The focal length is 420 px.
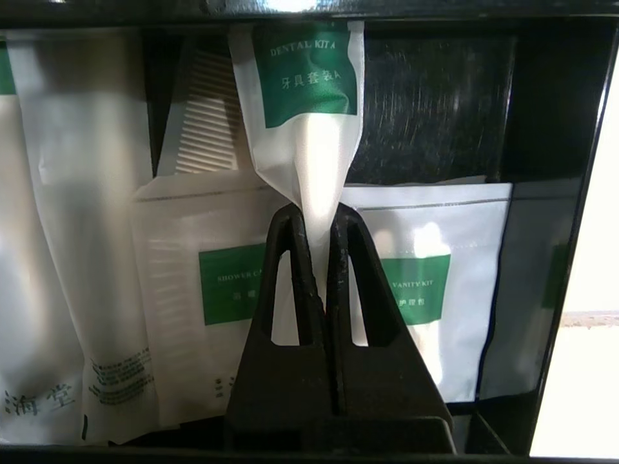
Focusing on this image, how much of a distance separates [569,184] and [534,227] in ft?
0.061

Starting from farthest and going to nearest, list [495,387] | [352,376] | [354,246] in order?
[495,387], [354,246], [352,376]

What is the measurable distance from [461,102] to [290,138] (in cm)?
7.3

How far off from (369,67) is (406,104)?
0.018 metres

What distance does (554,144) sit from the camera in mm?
138

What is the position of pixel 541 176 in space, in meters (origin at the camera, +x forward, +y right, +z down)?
(0.144, 0.077, -0.018)

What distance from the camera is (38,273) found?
13.1 centimetres

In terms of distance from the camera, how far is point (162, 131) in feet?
0.431

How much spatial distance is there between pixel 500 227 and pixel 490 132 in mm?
34

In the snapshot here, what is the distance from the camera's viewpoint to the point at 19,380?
13.6 centimetres

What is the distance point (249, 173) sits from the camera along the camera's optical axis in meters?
0.135

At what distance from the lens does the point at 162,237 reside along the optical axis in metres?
0.131

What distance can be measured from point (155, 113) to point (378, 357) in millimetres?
100

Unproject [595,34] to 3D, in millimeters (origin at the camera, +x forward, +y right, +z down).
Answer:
(123, 80, -55)

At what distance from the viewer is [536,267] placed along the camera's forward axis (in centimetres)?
15.0

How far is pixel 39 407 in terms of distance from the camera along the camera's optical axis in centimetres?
14.0

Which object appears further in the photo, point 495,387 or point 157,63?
point 495,387

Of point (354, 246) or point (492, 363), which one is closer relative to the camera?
point (354, 246)

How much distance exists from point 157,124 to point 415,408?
0.110 m

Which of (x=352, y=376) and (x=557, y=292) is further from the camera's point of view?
(x=557, y=292)

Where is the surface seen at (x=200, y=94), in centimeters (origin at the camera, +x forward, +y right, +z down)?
(13.0, -3.4, -4.3)

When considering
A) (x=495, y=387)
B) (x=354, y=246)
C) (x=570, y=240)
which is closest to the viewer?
(x=354, y=246)

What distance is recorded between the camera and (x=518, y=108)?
147 mm
